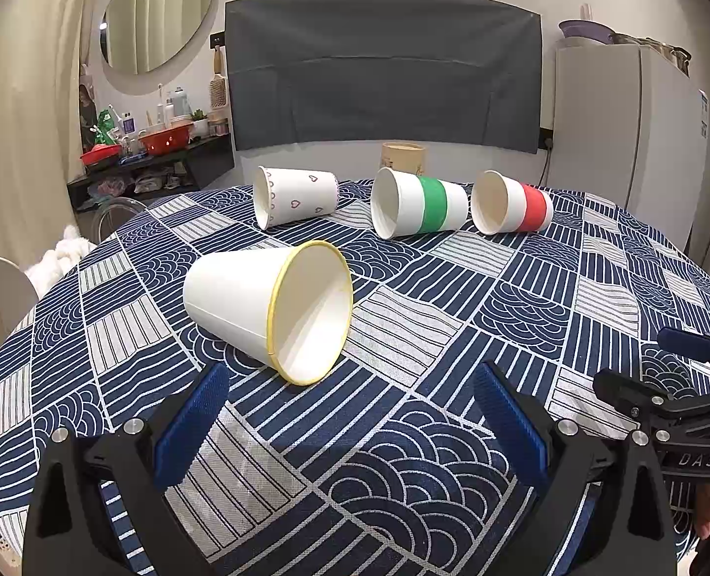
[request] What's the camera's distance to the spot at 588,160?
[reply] 0.746 metres.
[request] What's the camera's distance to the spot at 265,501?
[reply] 0.106 metres.
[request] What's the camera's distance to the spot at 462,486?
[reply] 0.111 metres.
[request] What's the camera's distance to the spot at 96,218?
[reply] 0.709 metres.
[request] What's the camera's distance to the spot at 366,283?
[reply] 0.246 metres.
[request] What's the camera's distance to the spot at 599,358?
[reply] 0.164 metres.
